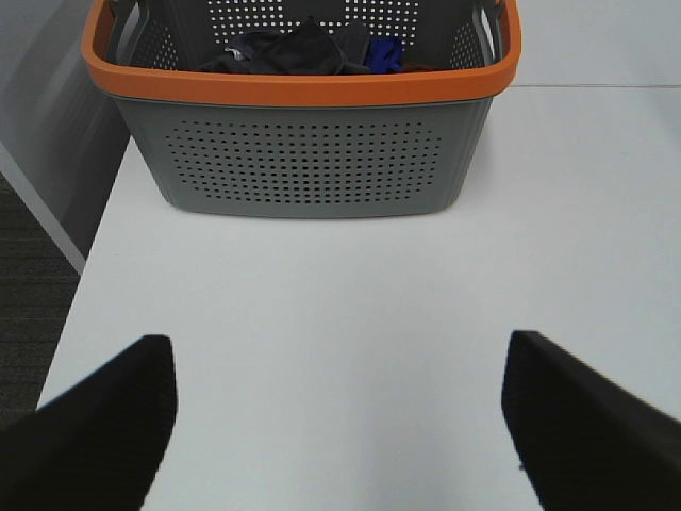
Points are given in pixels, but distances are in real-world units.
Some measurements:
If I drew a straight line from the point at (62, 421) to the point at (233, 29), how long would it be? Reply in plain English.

The vector from the point at (62, 421) to the point at (233, 29) has a length of 64.7 centimetres.

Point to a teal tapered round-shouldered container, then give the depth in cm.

I can't tell, because I don't see any teal tapered round-shouldered container.

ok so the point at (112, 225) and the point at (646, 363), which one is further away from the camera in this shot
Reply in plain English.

Out of the point at (112, 225) and the point at (646, 363), the one further from the camera is the point at (112, 225).

